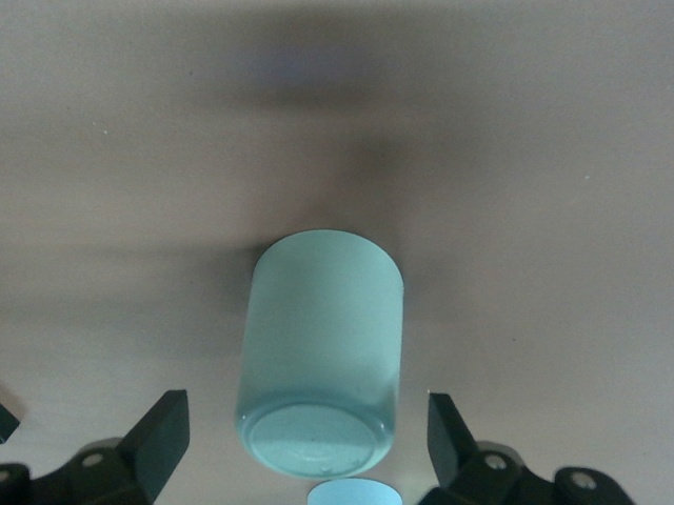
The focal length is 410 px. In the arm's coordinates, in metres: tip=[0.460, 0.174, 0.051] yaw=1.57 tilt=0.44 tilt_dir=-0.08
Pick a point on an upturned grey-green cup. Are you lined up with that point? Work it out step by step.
Upturned grey-green cup: pixel (321, 359)
Going straight down, the gripper lands at: (312, 402)
Gap right in the image ≈ 0.005 m
Gap up in the image ≈ 0.035 m
Image right, in the arm's axes = (cos(yaw), sin(yaw)) = (cos(1.57), sin(1.57)) = (0.001, 1.000)
Image up, in the arm's axes = (-sin(yaw), cos(yaw)) = (-1.000, 0.001)
Move = gap right · image right + gap up · image up = 0.005 · (0.001, 1.000) + 0.035 · (-1.000, 0.001) = (-0.035, 0.005) m
New position = tip + move = (0.460, 0.174) + (-0.035, 0.005) = (0.425, 0.179) m
Distance to move = √((-0.035)² + 0.005²) = 0.035 m
Lined up (within 0.02 m)? 0.035 ≥ 0.02, so no
